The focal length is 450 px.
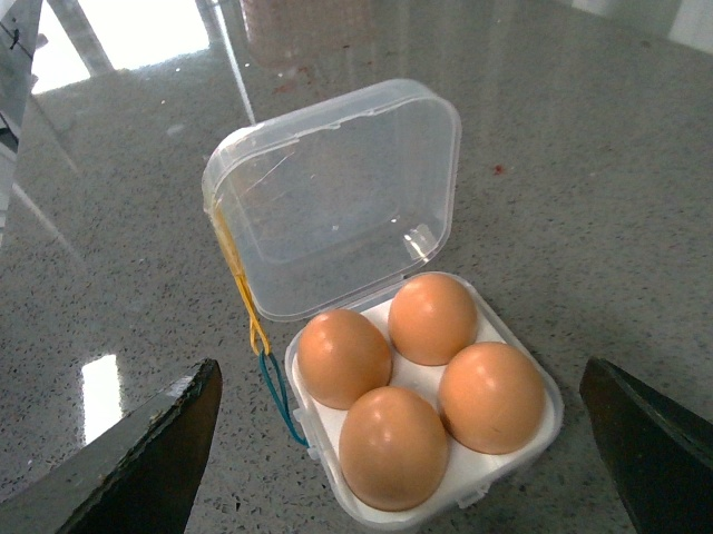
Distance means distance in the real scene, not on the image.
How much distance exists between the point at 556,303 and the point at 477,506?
125 mm

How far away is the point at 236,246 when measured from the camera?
188 mm

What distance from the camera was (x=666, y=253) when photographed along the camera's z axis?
275 mm

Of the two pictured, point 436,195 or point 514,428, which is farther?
point 436,195

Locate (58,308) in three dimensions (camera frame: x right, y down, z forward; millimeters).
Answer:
(-205, 25, 301)

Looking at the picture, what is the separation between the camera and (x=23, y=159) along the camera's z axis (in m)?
0.454

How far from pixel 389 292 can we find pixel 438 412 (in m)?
0.066

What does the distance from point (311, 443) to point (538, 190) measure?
0.817ft

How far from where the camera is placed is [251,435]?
22.4 cm

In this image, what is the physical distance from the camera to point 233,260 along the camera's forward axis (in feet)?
0.562

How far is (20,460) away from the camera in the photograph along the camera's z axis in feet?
0.754

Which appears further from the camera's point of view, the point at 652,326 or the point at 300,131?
the point at 652,326

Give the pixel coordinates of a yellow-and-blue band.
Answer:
[262, 356]

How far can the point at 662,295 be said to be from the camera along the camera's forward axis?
253 mm

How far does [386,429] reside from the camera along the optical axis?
0.159 meters

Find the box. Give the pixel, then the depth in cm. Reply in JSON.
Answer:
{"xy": [470, 470], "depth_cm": 16.9}

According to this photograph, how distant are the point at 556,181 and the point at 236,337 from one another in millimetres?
255

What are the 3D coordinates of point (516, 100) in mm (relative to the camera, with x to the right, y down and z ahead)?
(151, -164, 421)

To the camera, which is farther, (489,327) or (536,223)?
(536,223)
